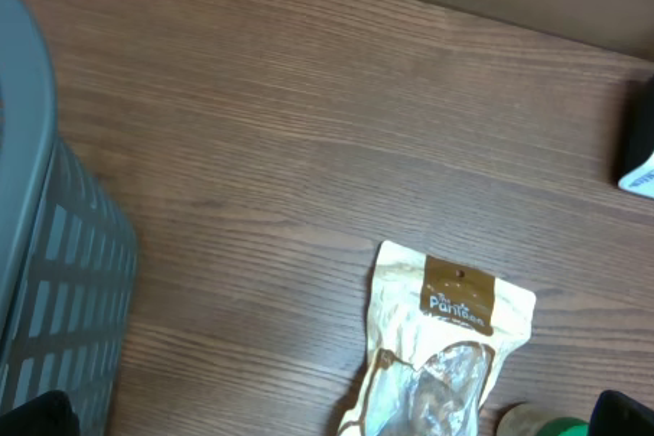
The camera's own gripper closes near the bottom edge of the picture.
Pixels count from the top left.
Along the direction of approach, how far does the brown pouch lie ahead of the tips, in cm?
27.4

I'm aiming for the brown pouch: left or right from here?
right

